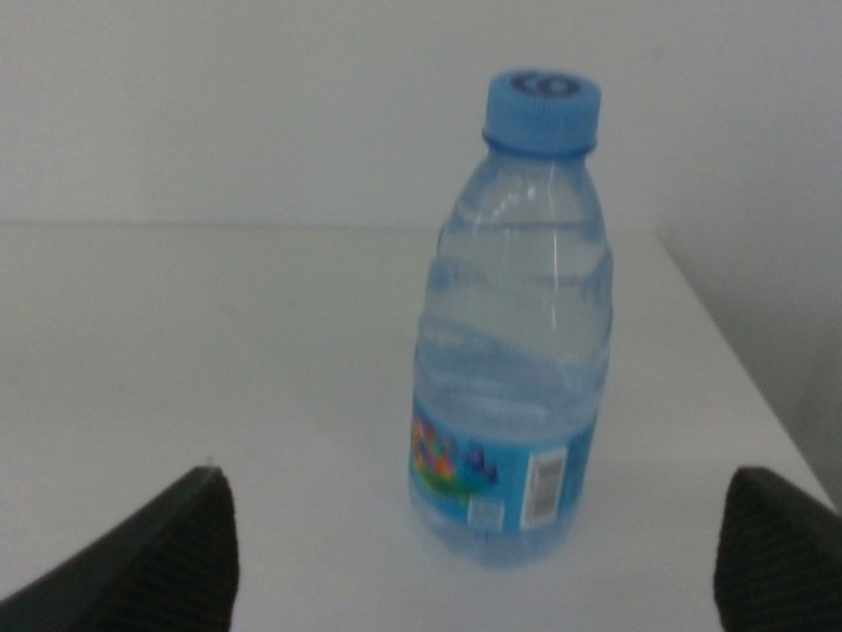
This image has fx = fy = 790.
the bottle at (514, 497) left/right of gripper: Right.
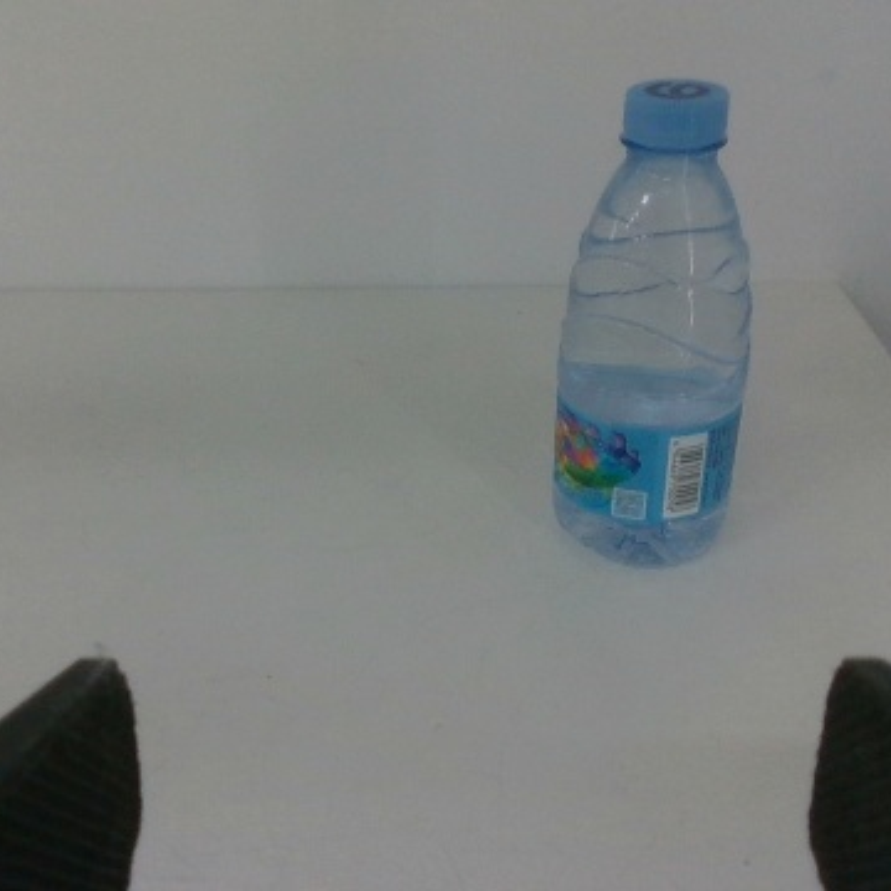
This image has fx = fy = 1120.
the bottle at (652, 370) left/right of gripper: Right.
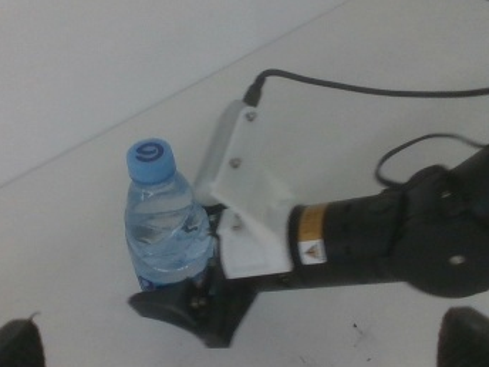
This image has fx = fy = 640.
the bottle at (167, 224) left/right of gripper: Left.
